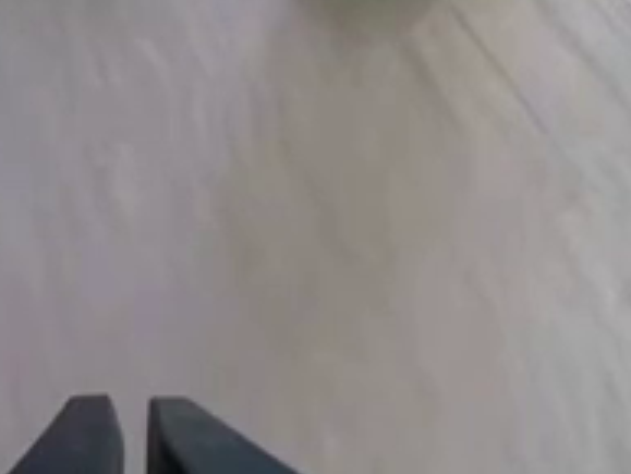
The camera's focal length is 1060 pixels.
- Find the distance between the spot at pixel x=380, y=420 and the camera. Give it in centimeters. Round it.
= 21
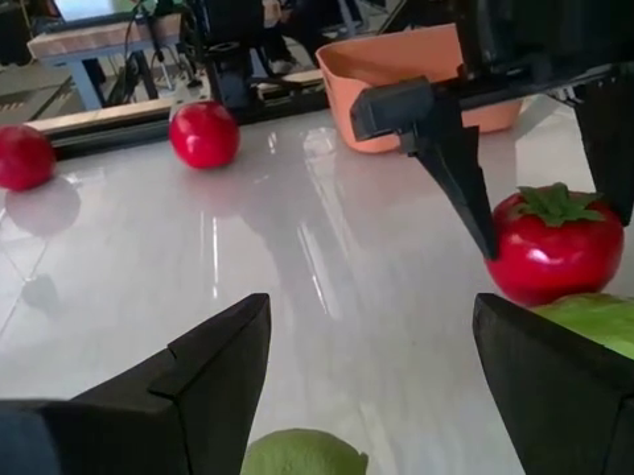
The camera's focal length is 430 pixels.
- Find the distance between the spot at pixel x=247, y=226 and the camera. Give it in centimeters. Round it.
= 35
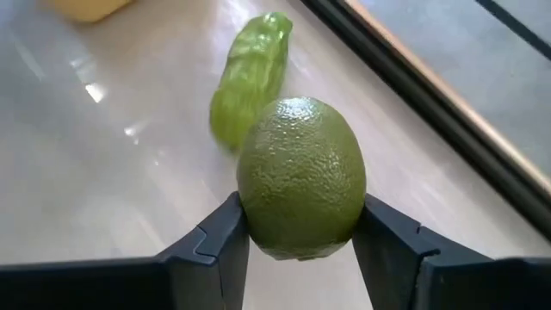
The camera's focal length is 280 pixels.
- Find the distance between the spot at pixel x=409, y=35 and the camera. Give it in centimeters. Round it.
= 112
